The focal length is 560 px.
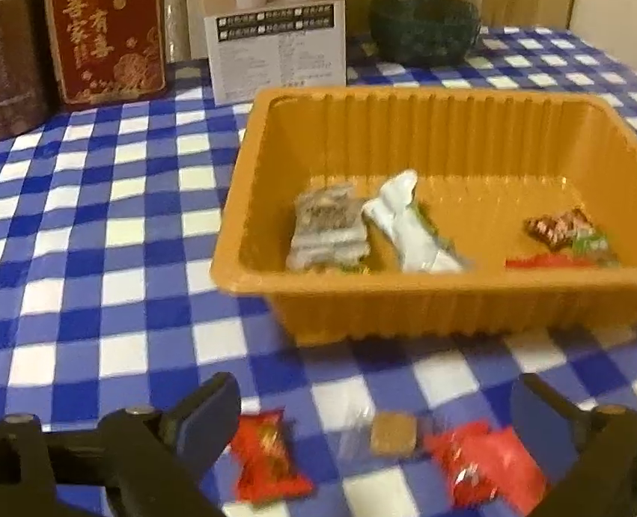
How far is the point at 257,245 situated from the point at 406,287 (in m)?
0.087

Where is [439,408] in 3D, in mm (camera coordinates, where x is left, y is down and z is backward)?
(-59, 75, -267)

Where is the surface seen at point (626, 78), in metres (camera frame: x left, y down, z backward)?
(-0.379, -0.225, -0.591)

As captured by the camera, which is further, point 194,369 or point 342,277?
point 194,369

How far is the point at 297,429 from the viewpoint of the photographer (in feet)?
0.855

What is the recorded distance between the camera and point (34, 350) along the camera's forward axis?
11.47 inches

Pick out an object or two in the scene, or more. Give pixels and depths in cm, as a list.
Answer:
- red candy [268,455]: 23.1 cm
- grey snack pack [327,226]: 32.7 cm
- blue-and-white checked cloth [17,260]: 34.9 cm
- orange plastic tray [467,132]: 40.3 cm
- white packet [410,226]: 33.5 cm
- red tin [104,23]: 46.6 cm

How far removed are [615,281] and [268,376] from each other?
18.0 centimetres

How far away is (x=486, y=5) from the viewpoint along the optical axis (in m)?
0.673

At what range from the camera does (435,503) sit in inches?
8.96

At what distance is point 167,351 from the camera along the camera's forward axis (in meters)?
0.296

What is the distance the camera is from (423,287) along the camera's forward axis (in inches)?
9.47

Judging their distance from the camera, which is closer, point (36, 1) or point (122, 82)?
point (36, 1)

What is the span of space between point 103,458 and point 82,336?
0.240m

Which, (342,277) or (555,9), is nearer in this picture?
(342,277)

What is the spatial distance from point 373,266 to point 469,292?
107 mm

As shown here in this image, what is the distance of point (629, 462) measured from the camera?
0.073m

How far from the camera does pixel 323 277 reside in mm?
247
